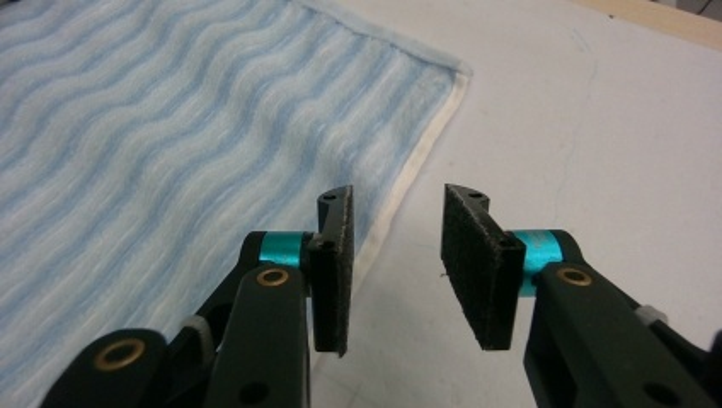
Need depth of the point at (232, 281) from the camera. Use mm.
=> 73 mm
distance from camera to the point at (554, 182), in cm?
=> 17 cm
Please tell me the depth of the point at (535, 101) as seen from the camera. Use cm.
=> 19 cm
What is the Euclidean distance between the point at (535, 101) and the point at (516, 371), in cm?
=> 13 cm
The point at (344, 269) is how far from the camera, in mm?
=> 78 mm
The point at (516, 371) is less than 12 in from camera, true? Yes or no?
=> yes
